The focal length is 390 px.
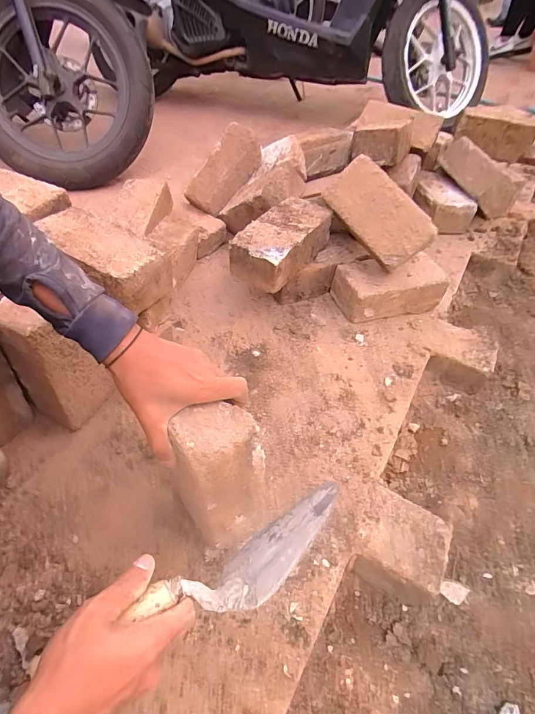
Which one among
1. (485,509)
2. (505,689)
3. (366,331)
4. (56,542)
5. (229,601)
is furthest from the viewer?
(366,331)

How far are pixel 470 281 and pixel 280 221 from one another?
61.0 cm

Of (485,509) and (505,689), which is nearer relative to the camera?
(505,689)

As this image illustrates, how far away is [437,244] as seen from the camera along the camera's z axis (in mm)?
1085

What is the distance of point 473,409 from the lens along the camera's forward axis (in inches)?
31.52

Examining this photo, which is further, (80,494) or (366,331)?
(366,331)

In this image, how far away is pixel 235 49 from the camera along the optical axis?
1573mm

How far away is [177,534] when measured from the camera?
485 mm

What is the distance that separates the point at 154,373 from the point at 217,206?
73.9 centimetres

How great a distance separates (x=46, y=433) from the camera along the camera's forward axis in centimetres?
56.0

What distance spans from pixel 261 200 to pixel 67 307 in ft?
2.037

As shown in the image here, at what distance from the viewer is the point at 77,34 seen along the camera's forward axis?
1045 millimetres

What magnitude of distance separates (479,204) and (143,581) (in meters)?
1.186

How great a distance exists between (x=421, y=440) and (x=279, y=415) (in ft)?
0.917

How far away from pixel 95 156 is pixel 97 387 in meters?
0.935

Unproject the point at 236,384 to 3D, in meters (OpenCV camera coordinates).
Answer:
(-0.034, 0.027, 0.369)

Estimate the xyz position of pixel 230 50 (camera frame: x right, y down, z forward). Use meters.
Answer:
(-0.167, -1.230, 1.584)

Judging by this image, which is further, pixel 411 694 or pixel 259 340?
pixel 259 340

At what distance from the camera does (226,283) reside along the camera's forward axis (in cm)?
89.0

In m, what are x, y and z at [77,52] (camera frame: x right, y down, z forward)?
(-0.563, -0.884, 1.088)

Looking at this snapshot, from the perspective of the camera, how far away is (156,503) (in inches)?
19.96

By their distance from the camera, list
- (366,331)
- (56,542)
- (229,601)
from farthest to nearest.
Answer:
(366,331), (56,542), (229,601)

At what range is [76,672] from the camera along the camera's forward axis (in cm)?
24.7
